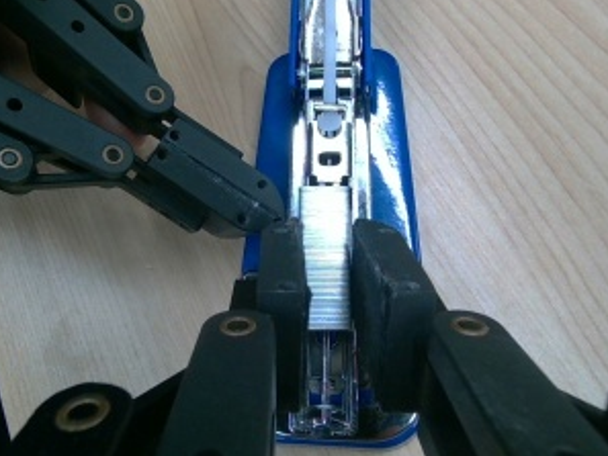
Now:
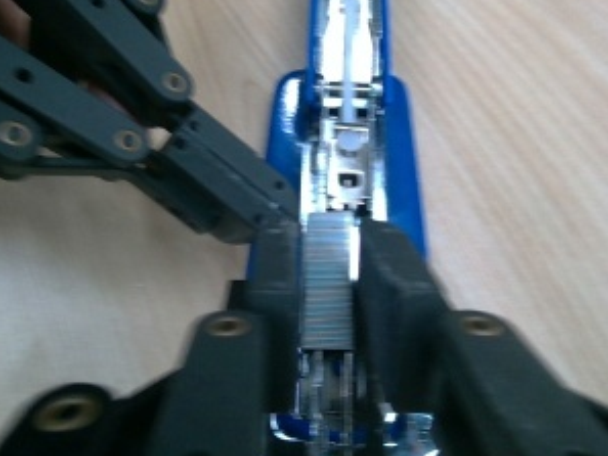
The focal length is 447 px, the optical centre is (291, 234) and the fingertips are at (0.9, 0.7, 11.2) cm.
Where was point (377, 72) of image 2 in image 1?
[357, 51]
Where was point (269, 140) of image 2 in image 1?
[262, 123]
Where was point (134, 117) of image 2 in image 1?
[125, 127]
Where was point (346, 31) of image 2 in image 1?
[326, 13]
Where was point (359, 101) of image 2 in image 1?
[340, 80]
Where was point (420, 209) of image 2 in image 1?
[410, 184]
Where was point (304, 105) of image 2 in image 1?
[289, 89]
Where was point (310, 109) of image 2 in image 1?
[295, 92]
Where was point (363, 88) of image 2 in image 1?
[344, 68]
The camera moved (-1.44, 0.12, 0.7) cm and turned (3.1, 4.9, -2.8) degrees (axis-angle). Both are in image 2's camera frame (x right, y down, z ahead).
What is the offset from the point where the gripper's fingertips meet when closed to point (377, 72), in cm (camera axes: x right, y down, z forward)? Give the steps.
In image 1: (357, 51)
Lens distortion: small
With the camera's turn undone = (357, 51) rotated by (-3.1, -4.9, 2.8) degrees = (325, 83)
Parallax in x = 325 − 377 = -52 px
Pixels from centre = 325 − 291 = 34 px
Depth = (focal length × move right − pixels from centre × move ahead) ÷ parallax = (447 × (-1.44) − 34 × 0.7) ÷ (-52) = (-643.68 − 23.8) ÷ (-52) = -667.48 ÷ (-52) = 12.8 cm
Right of the camera = (x − centre x) × depth ÷ focal length = (377 − 291) × 12.8 ÷ 447 = 2.5 cm
Down from the camera = (y − centre y) × depth ÷ focal length = (72 − 234) × 12.8 ÷ 447 = -4.6 cm
Offset = (right, down, depth) − fingertips = (2.5, -4.6, 12.8) − (0.9, 0.7, 11.2) = (1.6, -5.3, 1.6) cm
Would the fingertips close on that exact spot? no
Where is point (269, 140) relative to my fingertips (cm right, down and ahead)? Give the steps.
In image 1: (262, 123)
Lens distortion: small
With the camera's turn undone = (262, 123) rotated by (-3.1, -4.9, 2.8) degrees = (229, 145)
Parallax in x = 229 − 269 = -40 px
Pixels from centre = 229 − 291 = -62 px
Depth = (focal length × move right − pixels from centre × move ahead) ÷ parallax = (447 × (-1.44) − (-62) × 0.7) ÷ (-40) = (-643.68 − (-43.4)) ÷ (-40) = -600.28 ÷ (-40) = 15.0 cm
Right of the camera = (x − centre x) × depth ÷ focal length = (269 − 291) × 15.0 ÷ 447 = -0.7 cm
Down from the camera = (y − centre y) × depth ÷ focal length = (140 − 234) × 15.0 ÷ 447 = -3.2 cm
Offset = (right, down, depth) − fingertips = (-0.7, -3.2, 15.0) − (0.9, 0.7, 11.2) = (-1.6, -3.9, 3.8) cm
Would the fingertips close on that exact spot? no
